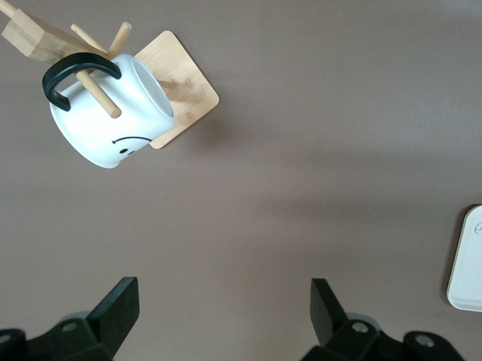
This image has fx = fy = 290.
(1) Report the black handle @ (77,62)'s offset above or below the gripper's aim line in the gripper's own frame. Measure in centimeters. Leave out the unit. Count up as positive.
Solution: 15.5
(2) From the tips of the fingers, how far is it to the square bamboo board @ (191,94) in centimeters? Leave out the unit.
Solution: 44.6
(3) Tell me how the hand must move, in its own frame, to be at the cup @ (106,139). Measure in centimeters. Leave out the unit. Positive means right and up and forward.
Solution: (-11.9, 9.4, 11.9)
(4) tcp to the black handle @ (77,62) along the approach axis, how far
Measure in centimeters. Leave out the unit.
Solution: 8.7
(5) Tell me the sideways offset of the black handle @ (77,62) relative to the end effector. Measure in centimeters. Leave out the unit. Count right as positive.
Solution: -12.6
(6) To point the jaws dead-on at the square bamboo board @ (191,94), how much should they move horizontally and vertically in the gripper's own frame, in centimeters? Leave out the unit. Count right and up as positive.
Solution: (-8.6, 19.4)
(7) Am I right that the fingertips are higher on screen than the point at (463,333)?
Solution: yes
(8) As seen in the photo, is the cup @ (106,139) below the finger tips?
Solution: no
